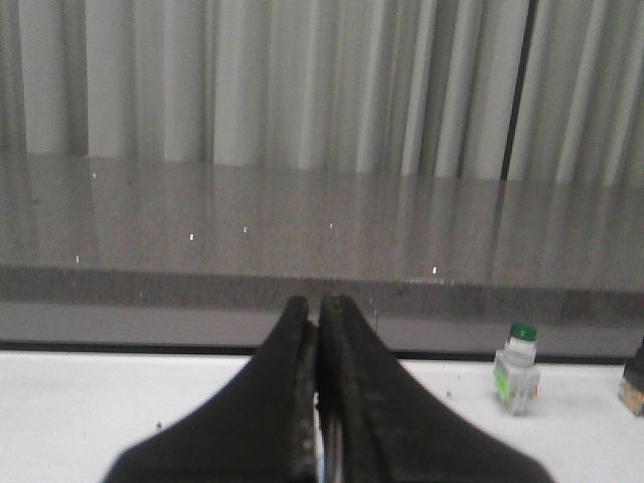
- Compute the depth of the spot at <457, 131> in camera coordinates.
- 1.132 meters
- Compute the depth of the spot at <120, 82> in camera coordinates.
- 1.056 meters
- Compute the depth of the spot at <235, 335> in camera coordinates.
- 0.547 meters
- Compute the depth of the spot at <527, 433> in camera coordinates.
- 0.449 meters
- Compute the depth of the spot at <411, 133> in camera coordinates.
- 1.114 meters
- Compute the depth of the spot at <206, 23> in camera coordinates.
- 1.064 meters
